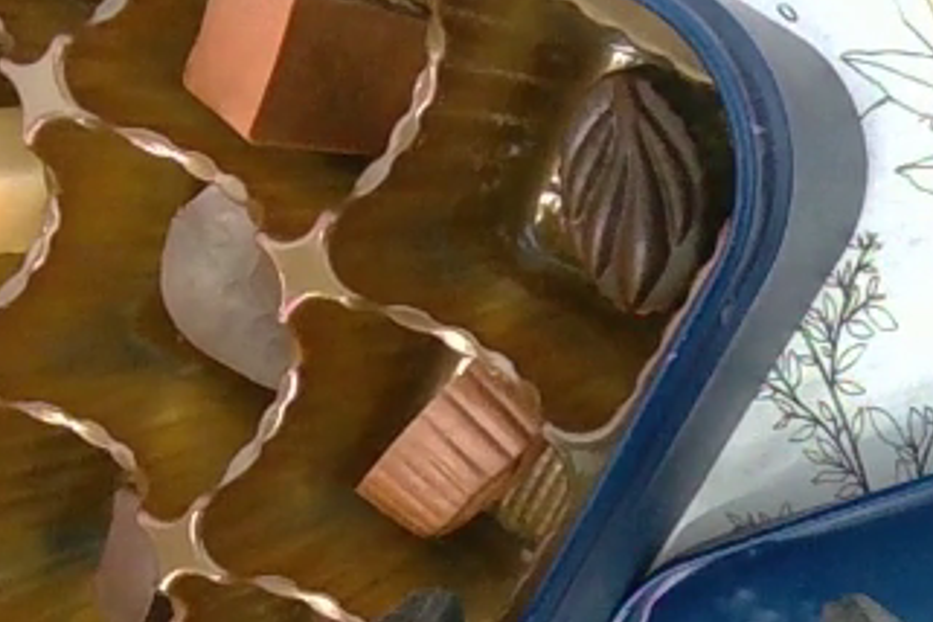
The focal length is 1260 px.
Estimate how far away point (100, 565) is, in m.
0.203
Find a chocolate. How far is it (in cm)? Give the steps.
Location: (620, 222)
Opposite edges: (606, 297), (661, 95)
Size in the image = √((661 − 606)² + (297 − 95)²) = 209 px
True size ≈ 2.7 cm
Depth = focal length × true size / size in the image = 1260 × 2.7 / 209 = 16.3 cm
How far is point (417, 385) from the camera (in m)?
0.178
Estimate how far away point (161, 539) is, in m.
0.166
